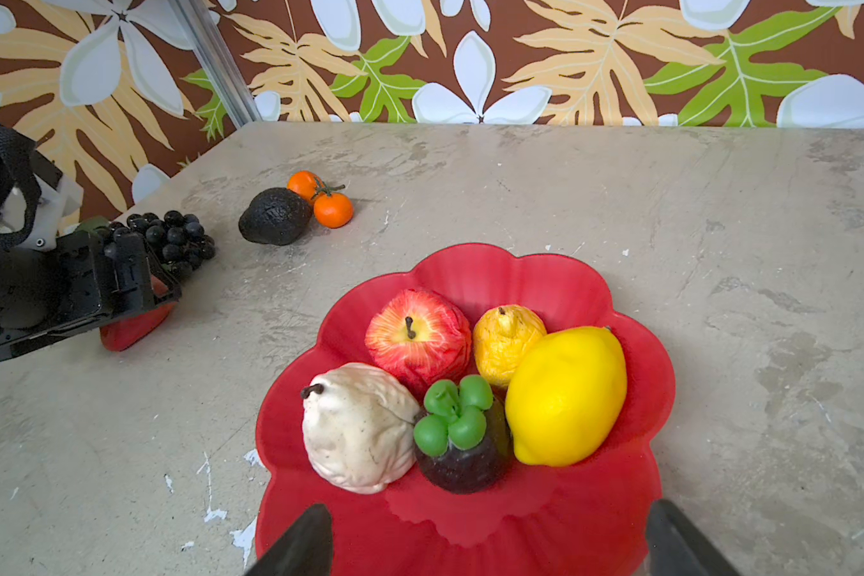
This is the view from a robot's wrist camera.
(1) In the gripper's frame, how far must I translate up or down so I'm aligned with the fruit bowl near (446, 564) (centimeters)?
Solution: The up/down move of the end effector in its own frame that lines it up with the fruit bowl near (446, 564) is 15.1 centimeters down.
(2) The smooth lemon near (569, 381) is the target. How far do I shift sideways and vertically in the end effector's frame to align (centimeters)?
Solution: Aligning the claw with the smooth lemon near (569, 381) in the tool frame takes 4.9 centimeters right and 6.6 centimeters down.
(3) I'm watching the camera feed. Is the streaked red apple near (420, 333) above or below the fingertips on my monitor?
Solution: In the picture, the streaked red apple near (420, 333) is above the fingertips.
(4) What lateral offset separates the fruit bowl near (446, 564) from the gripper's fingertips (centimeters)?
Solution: For the fruit bowl near (446, 564): 2.0 centimeters left.
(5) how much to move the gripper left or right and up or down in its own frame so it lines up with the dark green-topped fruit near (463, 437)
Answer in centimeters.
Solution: The alignment correction needed for the dark green-topped fruit near (463, 437) in gripper coordinates is 1.0 centimeters left and 8.9 centimeters down.
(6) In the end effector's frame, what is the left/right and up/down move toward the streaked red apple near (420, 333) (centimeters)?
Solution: To line the gripper up with the streaked red apple near (420, 333) in its own frame, it should move 4.0 centimeters left and 6.7 centimeters down.
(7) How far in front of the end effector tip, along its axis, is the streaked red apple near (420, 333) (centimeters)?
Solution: Estimated 17.6 centimeters.
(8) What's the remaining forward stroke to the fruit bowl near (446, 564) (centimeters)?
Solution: I'd say 8.6 centimeters.
